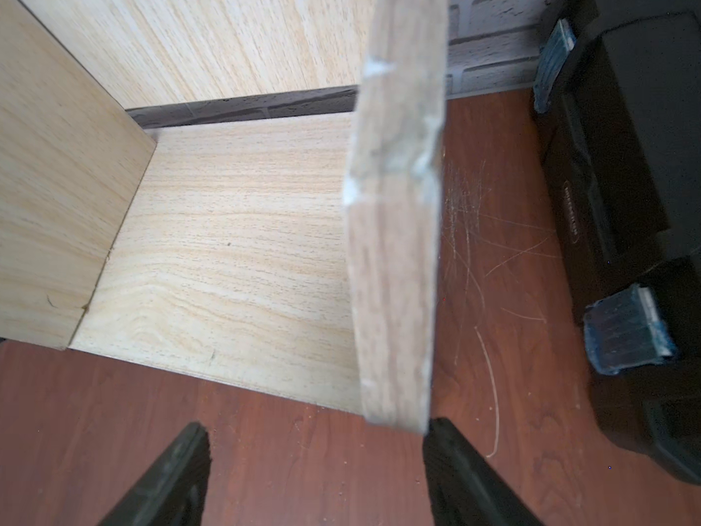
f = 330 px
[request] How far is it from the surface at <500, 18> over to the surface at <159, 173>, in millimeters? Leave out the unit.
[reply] 440
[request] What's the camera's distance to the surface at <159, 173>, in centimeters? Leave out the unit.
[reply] 22.9
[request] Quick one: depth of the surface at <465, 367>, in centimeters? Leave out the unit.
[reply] 36.2
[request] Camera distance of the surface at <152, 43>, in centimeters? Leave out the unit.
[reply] 16.9
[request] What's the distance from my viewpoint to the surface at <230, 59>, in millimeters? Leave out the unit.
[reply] 175
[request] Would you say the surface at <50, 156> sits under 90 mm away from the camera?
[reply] no
